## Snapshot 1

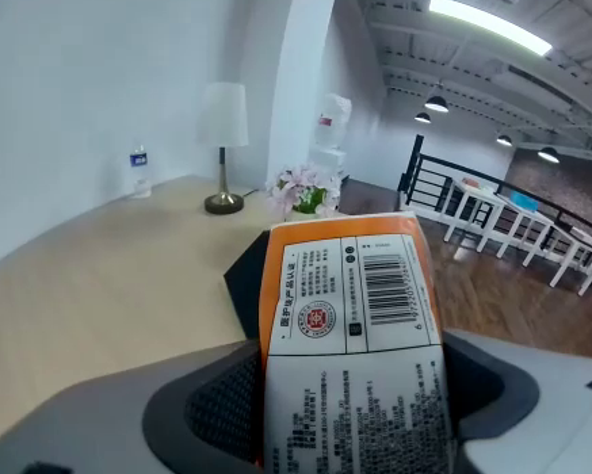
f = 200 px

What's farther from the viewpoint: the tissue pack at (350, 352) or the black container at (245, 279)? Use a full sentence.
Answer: In this photo, of the tissue pack at (350, 352) and the black container at (245, 279), the more distant one is the black container.
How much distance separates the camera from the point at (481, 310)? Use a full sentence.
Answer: The picture puts the point at (481, 310) at a depth of 1.197 m.
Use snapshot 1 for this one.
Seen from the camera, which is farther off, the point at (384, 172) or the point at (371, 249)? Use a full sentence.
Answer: Given the point at (384, 172) and the point at (371, 249), the farther one from the lens is the point at (384, 172).
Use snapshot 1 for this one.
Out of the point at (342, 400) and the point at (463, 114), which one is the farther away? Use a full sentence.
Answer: Of the point at (342, 400) and the point at (463, 114), the one farther from the camera is the point at (463, 114).
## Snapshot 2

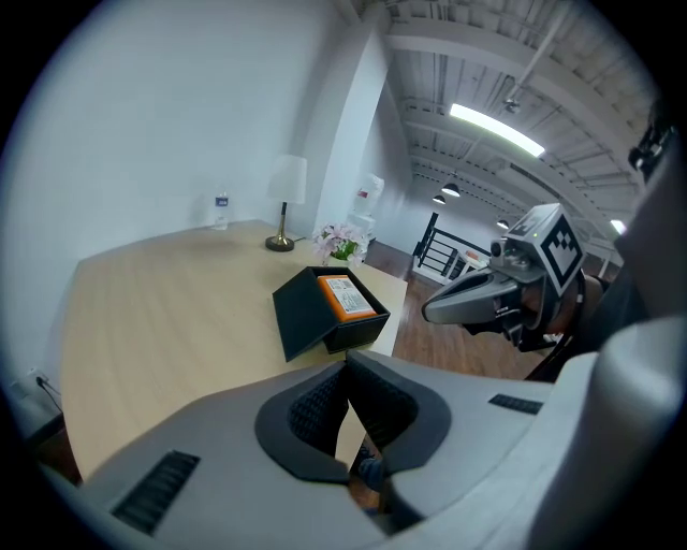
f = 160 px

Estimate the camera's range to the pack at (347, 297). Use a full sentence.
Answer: From the lens, the pack at (347, 297) is about 0.353 m away.
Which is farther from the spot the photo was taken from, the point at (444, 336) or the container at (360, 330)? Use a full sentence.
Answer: Seen from the camera, of the point at (444, 336) and the container at (360, 330) the further one is the point at (444, 336).
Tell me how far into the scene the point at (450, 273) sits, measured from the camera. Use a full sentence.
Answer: The point at (450, 273) is at a depth of 2.851 m.
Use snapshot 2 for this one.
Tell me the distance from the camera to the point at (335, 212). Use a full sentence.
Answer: The depth of the point at (335, 212) is 1.390 m.
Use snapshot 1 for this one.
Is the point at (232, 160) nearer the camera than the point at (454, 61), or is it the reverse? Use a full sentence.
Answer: In the comparison between the point at (232, 160) and the point at (454, 61), the closer to the camera is the point at (232, 160).
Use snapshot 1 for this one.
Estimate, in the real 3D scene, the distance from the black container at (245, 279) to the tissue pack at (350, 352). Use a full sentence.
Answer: The estimated distance from the tissue pack at (350, 352) to the black container at (245, 279) is 0.310 m.
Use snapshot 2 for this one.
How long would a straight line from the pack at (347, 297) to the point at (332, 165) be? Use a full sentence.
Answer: The real-world distance between the pack at (347, 297) and the point at (332, 165) is approximately 1.082 m.
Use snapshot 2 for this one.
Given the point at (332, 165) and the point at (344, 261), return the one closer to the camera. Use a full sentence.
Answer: In the comparison between the point at (332, 165) and the point at (344, 261), the closer to the camera is the point at (344, 261).
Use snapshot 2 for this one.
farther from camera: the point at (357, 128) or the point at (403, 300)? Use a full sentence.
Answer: Between the point at (357, 128) and the point at (403, 300), the more distant from the lens is the point at (357, 128).
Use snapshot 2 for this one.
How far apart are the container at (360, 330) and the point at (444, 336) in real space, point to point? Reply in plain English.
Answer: Straight-line distance, the container at (360, 330) to the point at (444, 336): 1.828 m.
